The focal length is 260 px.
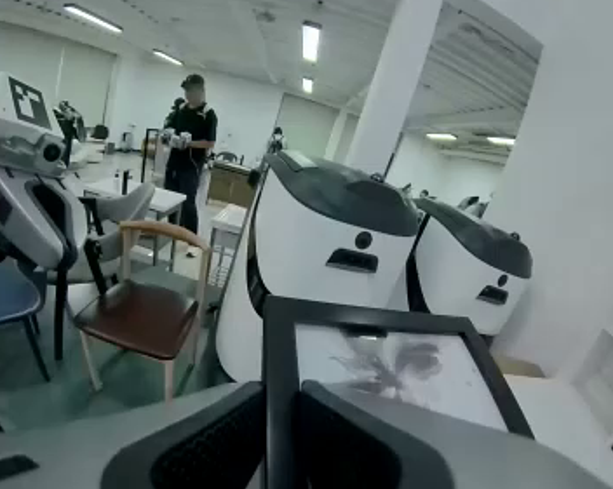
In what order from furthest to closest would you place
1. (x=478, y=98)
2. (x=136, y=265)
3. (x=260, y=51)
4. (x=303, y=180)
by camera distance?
(x=260, y=51) > (x=478, y=98) > (x=136, y=265) > (x=303, y=180)

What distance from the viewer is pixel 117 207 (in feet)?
3.305

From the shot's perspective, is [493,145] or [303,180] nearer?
[303,180]

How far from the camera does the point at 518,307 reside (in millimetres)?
1102

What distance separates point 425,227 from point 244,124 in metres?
5.062

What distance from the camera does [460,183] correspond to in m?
4.505

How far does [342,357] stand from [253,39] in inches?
171.25

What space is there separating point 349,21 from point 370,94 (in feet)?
5.665

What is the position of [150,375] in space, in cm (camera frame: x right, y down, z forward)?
(-70.8, 59.4, 99.8)

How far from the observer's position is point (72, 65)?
11.148 feet

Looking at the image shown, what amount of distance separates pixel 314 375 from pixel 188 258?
7.394 feet

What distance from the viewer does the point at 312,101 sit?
199.85 inches

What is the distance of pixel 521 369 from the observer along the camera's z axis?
783 millimetres

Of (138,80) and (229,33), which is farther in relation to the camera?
(138,80)

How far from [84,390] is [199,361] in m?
0.545

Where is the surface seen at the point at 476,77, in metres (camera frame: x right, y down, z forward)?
(1.823, -1.793, 2.349)

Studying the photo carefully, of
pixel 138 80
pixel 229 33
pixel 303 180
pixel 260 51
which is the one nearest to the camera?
pixel 303 180

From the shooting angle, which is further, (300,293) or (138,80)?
(138,80)

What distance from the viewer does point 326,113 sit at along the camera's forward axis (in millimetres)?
5173

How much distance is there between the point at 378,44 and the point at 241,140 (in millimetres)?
3428

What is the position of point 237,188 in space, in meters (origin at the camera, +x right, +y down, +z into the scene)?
(-1.066, -0.883, 4.005)

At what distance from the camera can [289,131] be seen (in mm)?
5273

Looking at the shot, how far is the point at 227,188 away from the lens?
13.151 ft
